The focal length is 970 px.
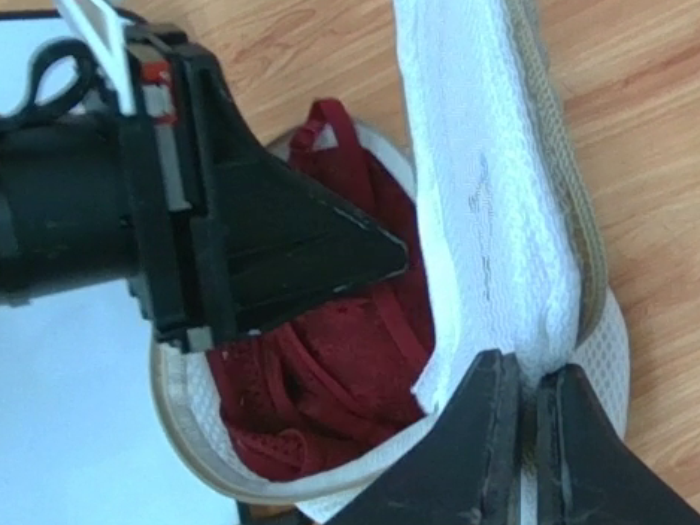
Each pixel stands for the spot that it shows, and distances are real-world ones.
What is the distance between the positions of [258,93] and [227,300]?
0.818ft

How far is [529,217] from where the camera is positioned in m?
0.137

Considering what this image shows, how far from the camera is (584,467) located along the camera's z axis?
9.2 centimetres

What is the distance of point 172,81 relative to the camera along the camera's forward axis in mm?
302

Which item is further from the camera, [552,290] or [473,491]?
[552,290]

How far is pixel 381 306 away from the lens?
410mm

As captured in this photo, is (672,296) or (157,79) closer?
(157,79)

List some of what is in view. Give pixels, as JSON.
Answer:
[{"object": "round white mesh laundry bag", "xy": [181, 413]}, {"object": "white mesh disc lid", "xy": [479, 111]}, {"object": "dark red fabric bra", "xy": [323, 369]}]

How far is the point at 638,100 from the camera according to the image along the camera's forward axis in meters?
0.462

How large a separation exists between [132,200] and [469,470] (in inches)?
9.02

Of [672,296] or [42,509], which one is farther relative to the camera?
[42,509]

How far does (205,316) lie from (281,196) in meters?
0.048

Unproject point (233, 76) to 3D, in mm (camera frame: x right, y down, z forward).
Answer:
(-62, -105, 568)

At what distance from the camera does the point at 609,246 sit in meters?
0.455

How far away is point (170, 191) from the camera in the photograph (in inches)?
12.43

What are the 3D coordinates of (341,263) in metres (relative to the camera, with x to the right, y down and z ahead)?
(-0.002, 0.000, 0.366)

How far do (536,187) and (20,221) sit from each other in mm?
209

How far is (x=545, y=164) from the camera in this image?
138 mm
